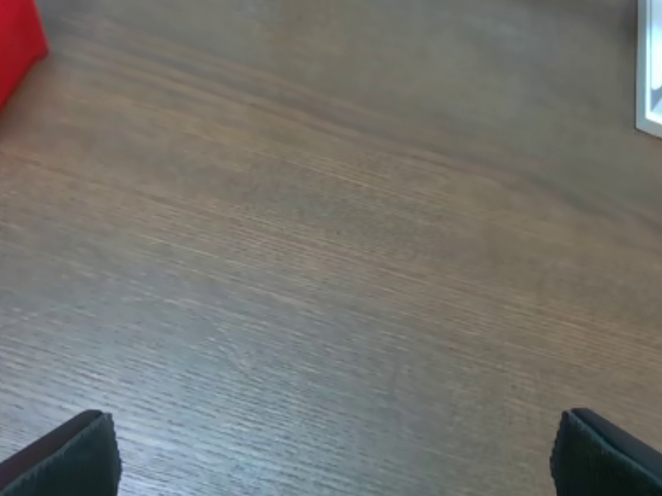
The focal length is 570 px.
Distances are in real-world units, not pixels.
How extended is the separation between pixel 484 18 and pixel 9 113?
1.010 ft

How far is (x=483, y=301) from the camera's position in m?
0.29

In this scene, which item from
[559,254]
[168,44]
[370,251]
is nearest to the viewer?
[370,251]

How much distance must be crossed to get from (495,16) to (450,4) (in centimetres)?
3.4

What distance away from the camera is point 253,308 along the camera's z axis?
0.859 feet

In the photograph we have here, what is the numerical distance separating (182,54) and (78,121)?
0.07 meters

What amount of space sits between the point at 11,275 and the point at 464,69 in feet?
0.94

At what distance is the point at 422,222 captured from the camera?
0.991ft

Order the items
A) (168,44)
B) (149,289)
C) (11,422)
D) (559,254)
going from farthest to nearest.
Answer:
(168,44), (559,254), (149,289), (11,422)

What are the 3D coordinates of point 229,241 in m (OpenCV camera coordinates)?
(-0.049, -0.003, 0.276)

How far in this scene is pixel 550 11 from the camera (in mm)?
413

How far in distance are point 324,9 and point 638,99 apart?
21.9 centimetres

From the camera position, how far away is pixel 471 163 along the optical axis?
1.080 ft

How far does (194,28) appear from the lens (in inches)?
13.40

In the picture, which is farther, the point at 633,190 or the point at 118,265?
the point at 633,190

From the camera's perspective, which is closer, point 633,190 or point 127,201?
point 127,201

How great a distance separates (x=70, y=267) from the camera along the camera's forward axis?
0.838 feet

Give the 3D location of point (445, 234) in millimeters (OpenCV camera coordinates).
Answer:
(61, -7, 301)

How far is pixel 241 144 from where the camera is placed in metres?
0.30

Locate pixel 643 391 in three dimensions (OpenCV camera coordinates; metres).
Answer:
(0.155, 0.071, 0.278)

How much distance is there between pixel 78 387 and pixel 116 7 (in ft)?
0.75

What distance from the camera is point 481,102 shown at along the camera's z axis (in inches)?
13.96

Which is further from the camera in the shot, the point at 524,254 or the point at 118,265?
the point at 524,254
